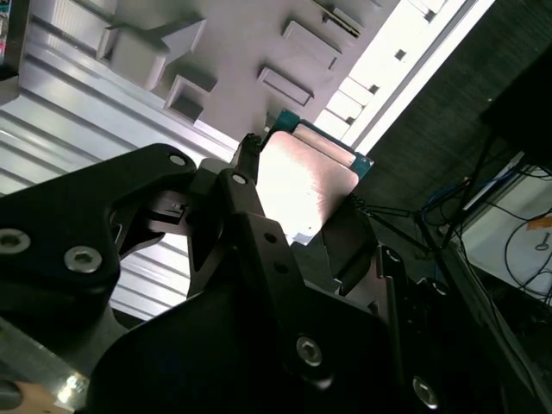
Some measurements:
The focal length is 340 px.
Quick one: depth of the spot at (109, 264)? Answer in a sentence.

It's roughly 6.4 cm from the lens.

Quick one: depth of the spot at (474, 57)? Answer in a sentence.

It's roughly 108.5 cm from the lens.

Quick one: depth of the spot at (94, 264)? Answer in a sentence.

It's roughly 6.3 cm from the lens.

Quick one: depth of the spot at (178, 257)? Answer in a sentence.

It's roughly 49.2 cm from the lens.

